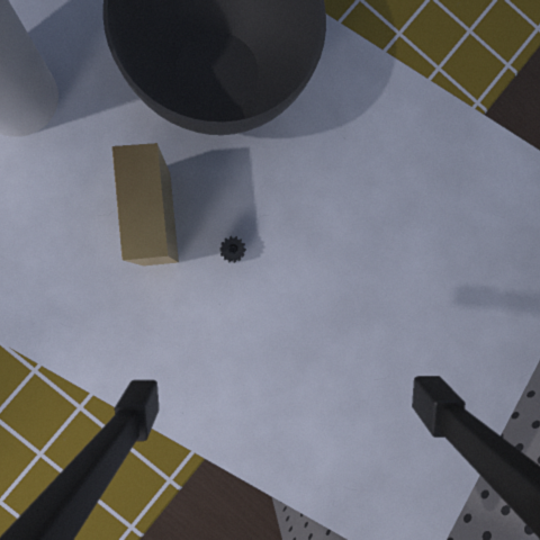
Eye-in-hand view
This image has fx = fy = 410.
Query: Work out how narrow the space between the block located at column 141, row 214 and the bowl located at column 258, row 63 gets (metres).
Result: 0.020
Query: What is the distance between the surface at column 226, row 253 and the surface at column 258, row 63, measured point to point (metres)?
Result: 0.168
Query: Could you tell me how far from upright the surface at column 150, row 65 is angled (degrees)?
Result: 39
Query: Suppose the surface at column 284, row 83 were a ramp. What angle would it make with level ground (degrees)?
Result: 54
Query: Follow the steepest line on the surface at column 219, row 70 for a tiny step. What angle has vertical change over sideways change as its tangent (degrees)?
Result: 0
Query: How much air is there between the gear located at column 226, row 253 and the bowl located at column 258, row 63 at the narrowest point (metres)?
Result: 0.078
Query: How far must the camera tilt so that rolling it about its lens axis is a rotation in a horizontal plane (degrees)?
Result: 8
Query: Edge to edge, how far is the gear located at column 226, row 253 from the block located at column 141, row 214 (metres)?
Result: 0.035
